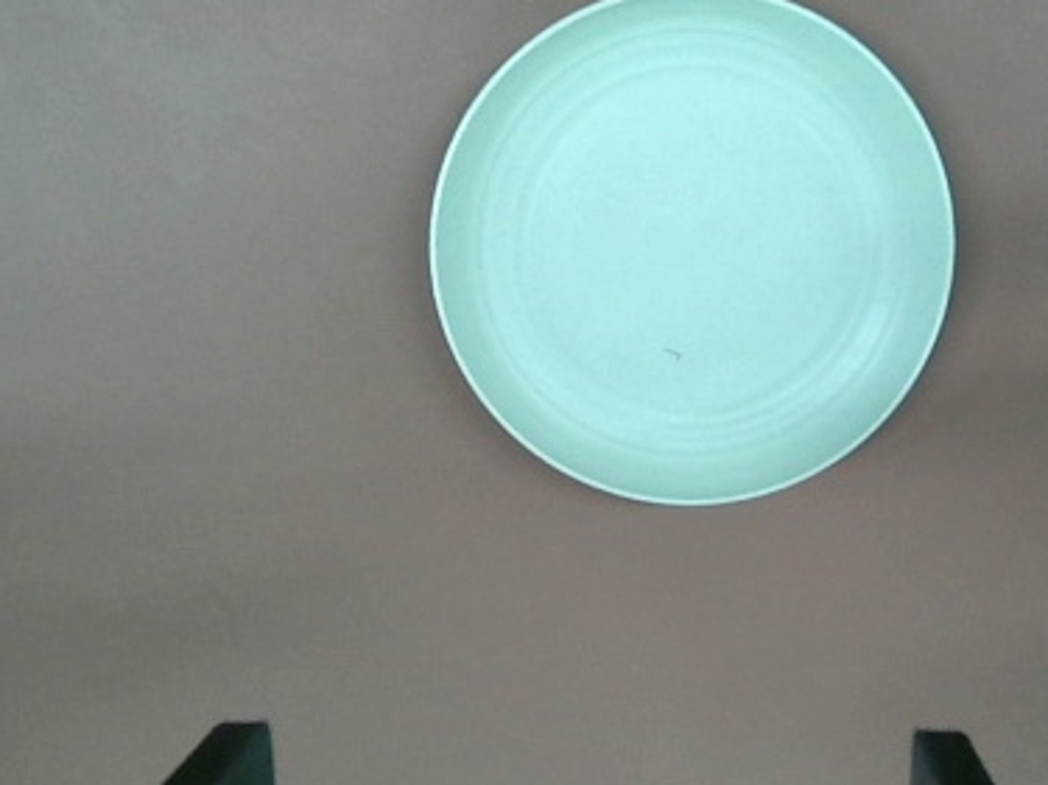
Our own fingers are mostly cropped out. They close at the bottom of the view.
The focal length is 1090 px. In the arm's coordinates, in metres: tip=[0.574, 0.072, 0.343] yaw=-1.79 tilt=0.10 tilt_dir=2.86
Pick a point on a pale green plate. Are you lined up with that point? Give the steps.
Pale green plate: pixel (697, 216)
Spot straight below the gripper: (648, 331)
Offset right in the picture ≈ 0.023 m
Offset up in the picture ≈ 0.052 m
Picture right, in the arm's axes = (cos(yaw), sin(yaw)) = (cos(-1.79), sin(-1.79)) = (-0.217, -0.976)
Picture up, in the arm's axes = (-sin(yaw), cos(yaw)) = (0.976, -0.217)
Move = offset right × picture right + offset up × picture up = 0.023 × (-0.217, -0.976) + 0.052 × (0.976, -0.217) = (0.046, -0.034) m
Target = tip + move = (0.574, 0.072) + (0.046, -0.034) = (0.620, 0.038) m
Length of the move = √(0.046² + (-0.034)²) = 0.057 m
Lined up (within 0.02 m)? 0.057 ≥ 0.02, so no
